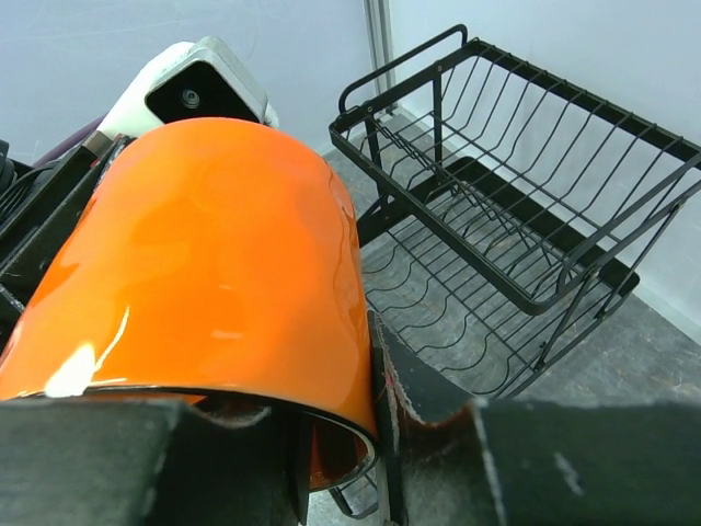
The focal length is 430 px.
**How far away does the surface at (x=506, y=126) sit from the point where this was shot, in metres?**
It's 0.61 m away.

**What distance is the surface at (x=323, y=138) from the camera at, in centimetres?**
Its depth is about 83 cm.

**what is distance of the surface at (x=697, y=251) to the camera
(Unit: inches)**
18 in.

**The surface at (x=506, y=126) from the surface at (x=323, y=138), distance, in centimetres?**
It comes to 36 cm.

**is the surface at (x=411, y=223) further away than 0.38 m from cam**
Yes

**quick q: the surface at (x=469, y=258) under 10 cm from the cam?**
No

